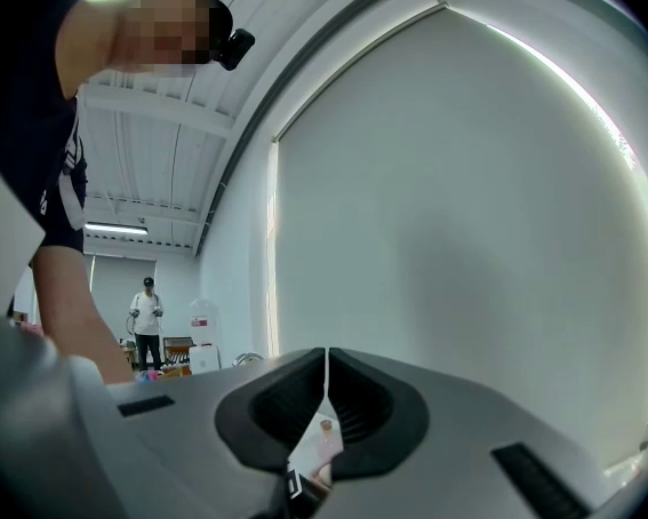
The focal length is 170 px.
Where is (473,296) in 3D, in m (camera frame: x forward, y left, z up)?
(0.358, -0.387, -0.097)

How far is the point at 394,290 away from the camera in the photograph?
52.1 centimetres

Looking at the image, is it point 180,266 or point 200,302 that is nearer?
point 200,302

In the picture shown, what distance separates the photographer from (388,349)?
509mm

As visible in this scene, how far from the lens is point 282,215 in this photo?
1.074 metres

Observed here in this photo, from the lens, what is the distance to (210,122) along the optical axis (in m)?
1.177

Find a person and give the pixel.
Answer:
(145, 314)

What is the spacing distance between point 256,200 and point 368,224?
2.740 ft

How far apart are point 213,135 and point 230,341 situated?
2082 millimetres

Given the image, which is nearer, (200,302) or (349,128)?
(349,128)

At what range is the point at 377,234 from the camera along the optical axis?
58.8 centimetres

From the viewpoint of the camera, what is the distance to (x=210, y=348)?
60.74 inches

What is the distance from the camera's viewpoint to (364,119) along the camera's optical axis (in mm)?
680

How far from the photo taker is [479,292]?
34.9cm

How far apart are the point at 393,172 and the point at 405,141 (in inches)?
5.29

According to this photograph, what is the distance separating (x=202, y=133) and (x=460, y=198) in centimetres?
228.6

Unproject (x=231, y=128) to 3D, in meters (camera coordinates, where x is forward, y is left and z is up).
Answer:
(1.295, 0.884, 1.248)

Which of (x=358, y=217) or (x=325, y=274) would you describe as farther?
(x=325, y=274)
